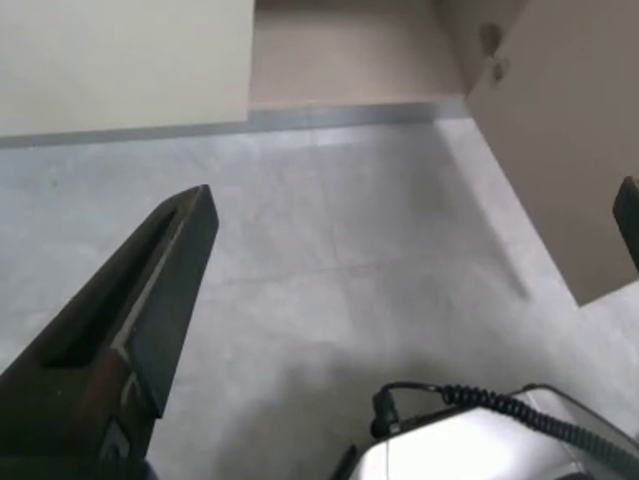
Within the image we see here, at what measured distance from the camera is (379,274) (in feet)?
2.878

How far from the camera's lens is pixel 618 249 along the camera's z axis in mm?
635

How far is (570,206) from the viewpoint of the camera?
70.3 centimetres

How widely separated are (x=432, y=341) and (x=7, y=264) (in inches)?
24.34

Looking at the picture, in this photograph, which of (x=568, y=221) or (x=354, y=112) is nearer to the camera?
(x=568, y=221)

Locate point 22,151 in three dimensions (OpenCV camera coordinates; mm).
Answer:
(-437, -132, 841)

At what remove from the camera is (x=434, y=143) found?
0.996m

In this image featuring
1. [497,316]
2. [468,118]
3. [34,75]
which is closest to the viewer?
[34,75]

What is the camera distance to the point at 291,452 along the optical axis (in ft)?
2.489

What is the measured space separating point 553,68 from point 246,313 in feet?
1.811

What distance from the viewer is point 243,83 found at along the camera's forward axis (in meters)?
0.736

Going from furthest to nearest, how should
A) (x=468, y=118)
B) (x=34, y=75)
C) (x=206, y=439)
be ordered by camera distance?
1. (x=468, y=118)
2. (x=206, y=439)
3. (x=34, y=75)

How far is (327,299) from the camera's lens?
848 millimetres

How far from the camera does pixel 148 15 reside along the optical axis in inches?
23.33

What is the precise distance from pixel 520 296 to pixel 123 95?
0.684m

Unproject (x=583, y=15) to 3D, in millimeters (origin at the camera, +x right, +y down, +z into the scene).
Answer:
(318, -271, 609)

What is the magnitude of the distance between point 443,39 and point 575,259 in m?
0.432

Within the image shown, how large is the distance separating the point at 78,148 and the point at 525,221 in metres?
0.762

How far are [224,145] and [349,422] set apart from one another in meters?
0.485

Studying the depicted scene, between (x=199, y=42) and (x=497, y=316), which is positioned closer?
(x=199, y=42)

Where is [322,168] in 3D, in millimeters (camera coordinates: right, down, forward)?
(7, -124, 934)

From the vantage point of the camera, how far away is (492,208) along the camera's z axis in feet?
3.175

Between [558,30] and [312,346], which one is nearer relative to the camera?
[558,30]
